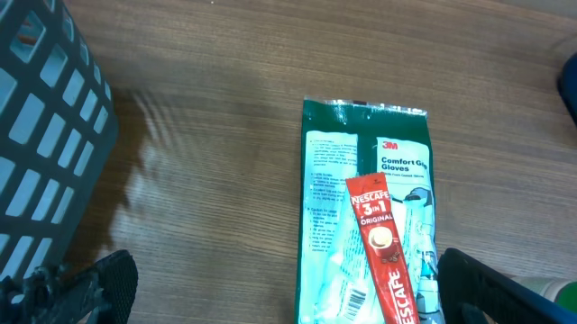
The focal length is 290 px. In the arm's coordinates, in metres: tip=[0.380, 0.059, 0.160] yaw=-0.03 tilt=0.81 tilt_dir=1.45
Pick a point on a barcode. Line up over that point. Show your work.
Barcode: pixel (357, 296)
Spot straight below the gripper: (269, 268)
Error right in the image ≈ 0.066 m
Error up in the image ≈ -0.021 m
Image right, in the arm's axes = (cos(yaw), sin(yaw)) = (cos(-0.03), sin(-0.03)) = (1.000, -0.030)
Image up, in the arm's axes = (-sin(yaw), cos(yaw)) = (0.030, 1.000)
Move = error right · image right + error up · image up = 0.066 · (1.000, -0.030) + (-0.021) · (0.030, 1.000) = (0.065, -0.023) m
Goal = tip + move = (0.380, 0.059) + (0.065, -0.023) = (0.445, 0.036) m
Length of the move = √(0.065² + (-0.023)²) = 0.069 m
Lined up already (within 0.02 m)? 0.069 ≥ 0.02, so no
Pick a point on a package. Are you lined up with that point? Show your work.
Package: pixel (365, 139)
Spot straight below the gripper: (269, 268)
Error right in the image ≈ 0.091 m
Error up in the image ≈ 0.122 m
Image right, in the arm's axes = (cos(yaw), sin(yaw)) = (cos(-0.03), sin(-0.03)) = (1.000, -0.030)
Image up, in the arm's axes = (-sin(yaw), cos(yaw)) = (0.030, 1.000)
Move = error right · image right + error up · image up = 0.091 · (1.000, -0.030) + 0.122 · (0.030, 1.000) = (0.095, 0.119) m
Goal = tip + move = (0.380, 0.059) + (0.095, 0.119) = (0.475, 0.178) m
Length of the move = √(0.095² + 0.119²) = 0.152 m
Lined up (within 0.02 m)? 0.152 ≥ 0.02, so no
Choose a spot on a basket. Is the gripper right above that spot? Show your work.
Basket: pixel (59, 124)
Spot straight below the gripper: (269, 268)
Error right in the image ≈ -0.137 m
Error up in the image ≈ 0.082 m
Image right, in the arm's axes = (cos(yaw), sin(yaw)) = (cos(-0.03), sin(-0.03)) = (1.000, -0.030)
Image up, in the arm's axes = (-sin(yaw), cos(yaw)) = (0.030, 1.000)
Move = error right · image right + error up · image up = -0.137 · (1.000, -0.030) + 0.082 · (0.030, 1.000) = (-0.135, 0.086) m
Goal = tip + move = (0.380, 0.059) + (-0.135, 0.086) = (0.245, 0.145) m
Length of the move = √((-0.135)² + 0.086²) = 0.160 m
Lined up (within 0.02 m)? 0.160 ≥ 0.02, so no
